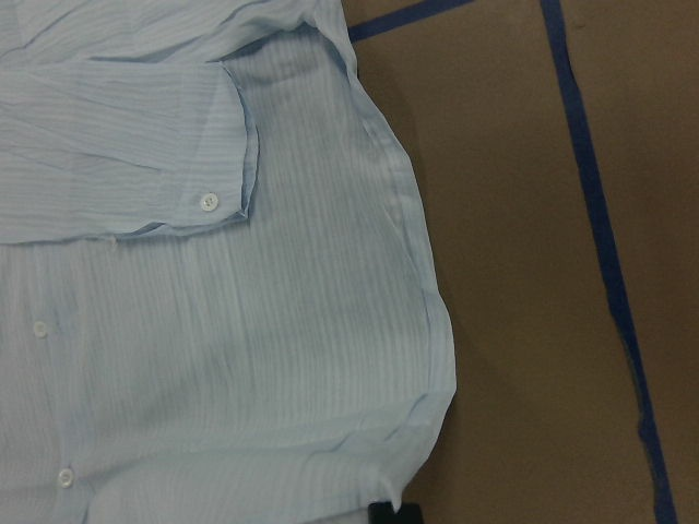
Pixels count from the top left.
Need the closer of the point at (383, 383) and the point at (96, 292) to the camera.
point at (383, 383)
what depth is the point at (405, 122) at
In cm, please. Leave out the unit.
30.0
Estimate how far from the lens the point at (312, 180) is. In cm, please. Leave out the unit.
31.4
